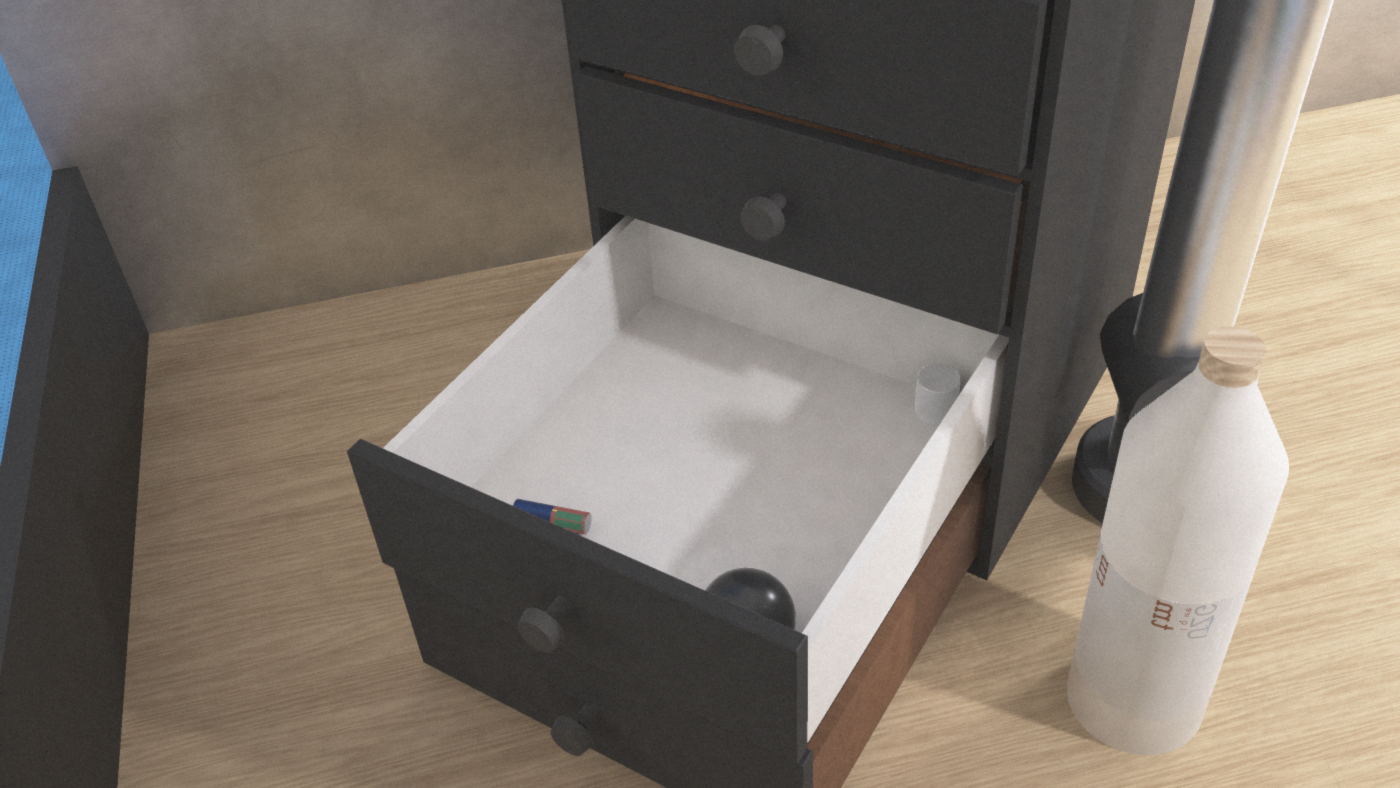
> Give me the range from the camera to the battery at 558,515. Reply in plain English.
Relative to the camera, the battery at 558,515 sits at a depth of 87.1 centimetres.
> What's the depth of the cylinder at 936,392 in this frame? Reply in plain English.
The estimated depth of the cylinder at 936,392 from the camera is 91.1 centimetres.
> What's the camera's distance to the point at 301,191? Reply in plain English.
The estimated depth of the point at 301,191 from the camera is 118.9 centimetres.
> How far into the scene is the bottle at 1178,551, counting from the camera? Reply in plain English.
The distance between the camera and the bottle at 1178,551 comes out to 74.9 centimetres.
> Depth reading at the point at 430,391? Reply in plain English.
The range from the camera to the point at 430,391 is 117.0 centimetres.
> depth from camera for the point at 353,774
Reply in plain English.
From where the picture was taken, the point at 353,774 is about 89.9 centimetres away.
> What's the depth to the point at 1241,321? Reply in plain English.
Looking through the camera, the point at 1241,321 is about 118.3 centimetres away.
